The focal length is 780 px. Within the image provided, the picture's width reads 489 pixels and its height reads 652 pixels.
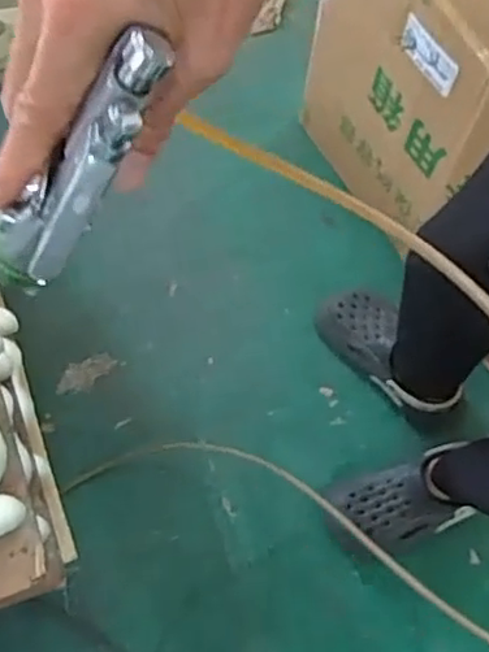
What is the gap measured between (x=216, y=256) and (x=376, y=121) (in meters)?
0.349

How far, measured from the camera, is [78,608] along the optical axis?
118.2 cm

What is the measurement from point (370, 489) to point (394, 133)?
1.785 feet

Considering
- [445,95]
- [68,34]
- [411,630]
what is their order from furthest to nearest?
[411,630], [445,95], [68,34]

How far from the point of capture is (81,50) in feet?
0.899

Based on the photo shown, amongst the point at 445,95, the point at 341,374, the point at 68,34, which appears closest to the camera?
the point at 68,34

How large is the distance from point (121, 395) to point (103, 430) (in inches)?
2.81

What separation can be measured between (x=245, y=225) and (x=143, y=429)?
0.404 meters

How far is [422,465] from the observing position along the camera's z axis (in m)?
1.194

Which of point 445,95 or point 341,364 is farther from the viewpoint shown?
point 341,364

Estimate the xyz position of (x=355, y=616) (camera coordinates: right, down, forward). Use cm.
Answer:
(16.9, 44.5, 119.4)

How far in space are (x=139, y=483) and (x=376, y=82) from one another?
0.723 m

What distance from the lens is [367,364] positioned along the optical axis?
130.2cm

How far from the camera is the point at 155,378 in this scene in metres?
1.343

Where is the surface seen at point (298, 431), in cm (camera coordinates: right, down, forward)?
(8.9, 17.8, 130.7)

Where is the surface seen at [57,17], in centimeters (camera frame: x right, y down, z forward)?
(-6.3, -10.5, 26.5)

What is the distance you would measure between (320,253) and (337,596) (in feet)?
1.904

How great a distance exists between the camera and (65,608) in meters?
1.182

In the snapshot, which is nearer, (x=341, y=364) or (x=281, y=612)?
(x=281, y=612)

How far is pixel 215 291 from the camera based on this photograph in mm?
1394

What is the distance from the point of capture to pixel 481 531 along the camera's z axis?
4.174ft

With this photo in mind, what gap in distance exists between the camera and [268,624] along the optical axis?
3.882ft
